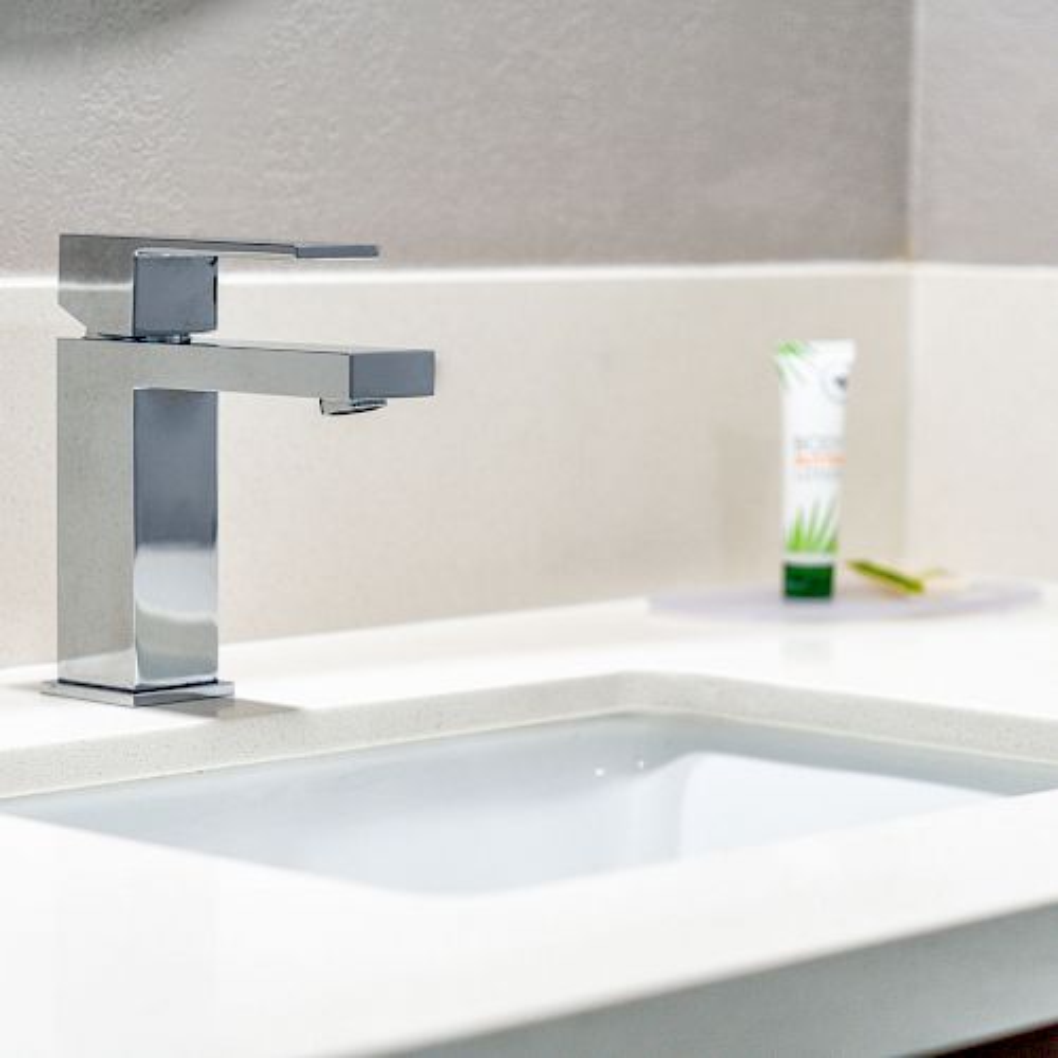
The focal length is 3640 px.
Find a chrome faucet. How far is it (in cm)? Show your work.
Location: (168, 451)
Edges: (104, 701), (219, 244)
Size in the image = √((219 − 104)² + (701 − 244)²) = 471 px
Real size ≈ 16.4 cm
Distance from the camera = focal length × real size ÷ size in the image = 3640 × 16.4 ÷ 471 = 126.7 cm
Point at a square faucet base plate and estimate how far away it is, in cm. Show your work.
Location: (138, 695)
Edges: (41, 688), (233, 692)
Size in the image = √((233 − 41)² + (692 − 688)²) = 192 px
Real size ≈ 6.8 cm
Distance from the camera = focal length × real size ÷ size in the image = 3640 × 6.8 ÷ 192 = 128.9 cm
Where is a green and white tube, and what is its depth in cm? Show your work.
Location: (813, 460)
Edges: (807, 597), (815, 341)
Size in the image = √((815 − 807)² + (597 − 341)²) = 256 px
Real size ≈ 10.7 cm
Distance from the camera = focal length × real size ÷ size in the image = 3640 × 10.7 ÷ 256 = 152.1 cm
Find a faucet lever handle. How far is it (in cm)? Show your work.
Location: (161, 278)
Edges: (60, 295), (377, 252)
Size in the image = √((377 − 60)² + (295 − 252)²) = 320 px
Real size ≈ 11.1 cm
Distance from the camera = focal length × real size ÷ size in the image = 3640 × 11.1 ÷ 320 = 126.3 cm
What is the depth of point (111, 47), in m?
1.355
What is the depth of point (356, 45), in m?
1.436
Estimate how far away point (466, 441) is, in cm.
148.0
